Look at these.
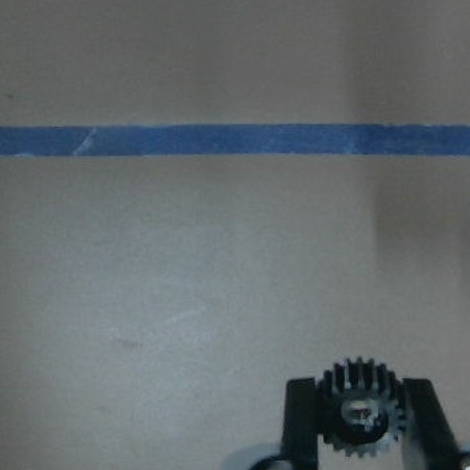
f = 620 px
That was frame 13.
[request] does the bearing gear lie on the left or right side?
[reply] Right.
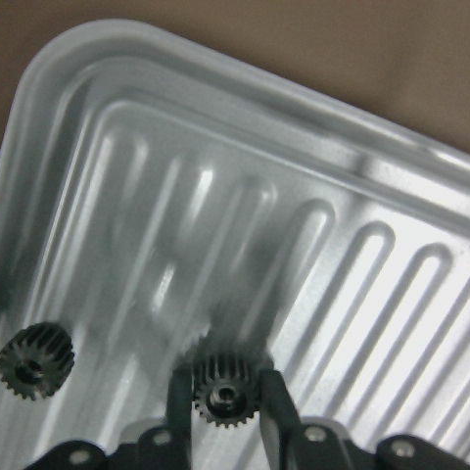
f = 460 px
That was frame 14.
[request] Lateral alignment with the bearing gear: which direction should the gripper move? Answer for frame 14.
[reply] Left.
